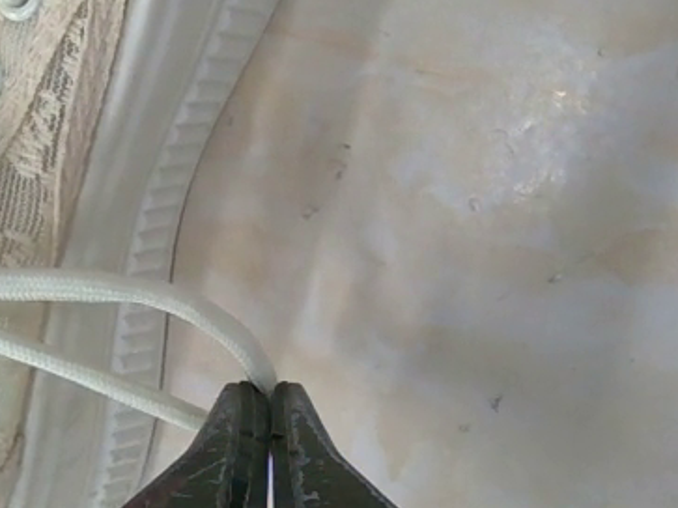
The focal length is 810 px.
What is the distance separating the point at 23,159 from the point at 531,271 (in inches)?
3.73

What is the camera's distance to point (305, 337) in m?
0.180

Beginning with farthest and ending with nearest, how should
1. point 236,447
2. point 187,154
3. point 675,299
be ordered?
point 187,154 → point 675,299 → point 236,447

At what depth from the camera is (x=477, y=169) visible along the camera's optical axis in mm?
157

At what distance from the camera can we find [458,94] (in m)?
0.156

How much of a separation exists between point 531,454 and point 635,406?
0.076ft

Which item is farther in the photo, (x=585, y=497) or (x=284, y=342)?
(x=284, y=342)

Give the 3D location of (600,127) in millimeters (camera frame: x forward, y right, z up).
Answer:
(147, 46, 22)

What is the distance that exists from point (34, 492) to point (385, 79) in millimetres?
110

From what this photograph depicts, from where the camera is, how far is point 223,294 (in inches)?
7.36

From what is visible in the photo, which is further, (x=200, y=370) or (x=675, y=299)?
(x=200, y=370)

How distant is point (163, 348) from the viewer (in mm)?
188

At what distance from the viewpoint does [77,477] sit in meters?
0.173

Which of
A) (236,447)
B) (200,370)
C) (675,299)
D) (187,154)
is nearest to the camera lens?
(236,447)

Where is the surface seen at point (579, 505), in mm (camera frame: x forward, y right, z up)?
(162, 48, -50)

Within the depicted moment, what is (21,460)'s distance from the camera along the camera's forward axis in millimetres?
156

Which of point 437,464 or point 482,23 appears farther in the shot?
point 437,464

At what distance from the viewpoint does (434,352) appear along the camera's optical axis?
0.552ft

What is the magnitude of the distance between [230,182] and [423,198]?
0.045m

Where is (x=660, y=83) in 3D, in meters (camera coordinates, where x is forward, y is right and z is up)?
(0.142, 0.054, 0.029)

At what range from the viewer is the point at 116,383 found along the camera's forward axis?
0.490 ft

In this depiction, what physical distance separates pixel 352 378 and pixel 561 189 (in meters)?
0.060

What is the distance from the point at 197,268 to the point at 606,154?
3.65 inches
